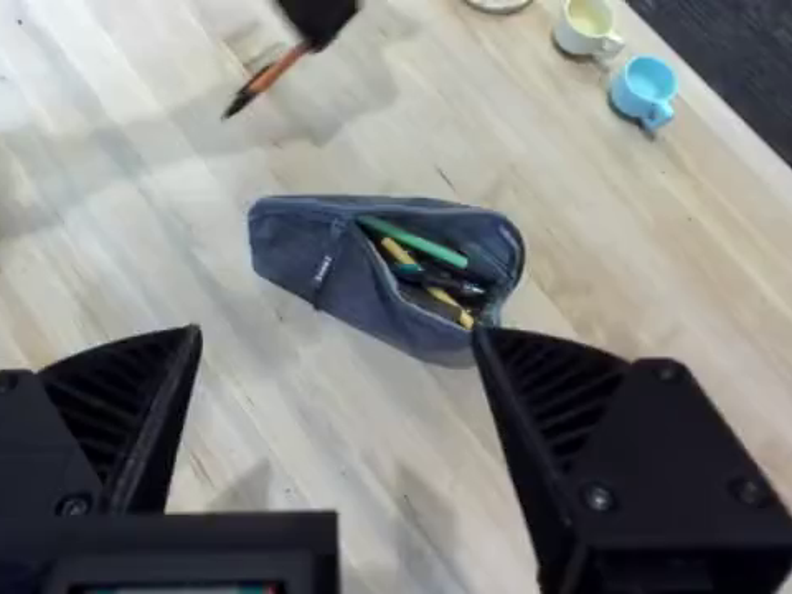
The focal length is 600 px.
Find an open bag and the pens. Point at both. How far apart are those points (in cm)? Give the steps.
Open bag: at (355, 281), depth ≈ 49.1 cm
Pens: at (424, 273), depth ≈ 50.3 cm
Gap across the image ≈ 5.9 cm
Depth gap = 50.3 − 49.1 = 1.2 cm
Total distance = √(gap across the image² + depth gap²) = √(5.9² + 1.2²) = 6.0 cm
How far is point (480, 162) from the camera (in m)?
0.596
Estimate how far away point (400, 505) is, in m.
0.493
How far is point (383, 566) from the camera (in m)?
0.478
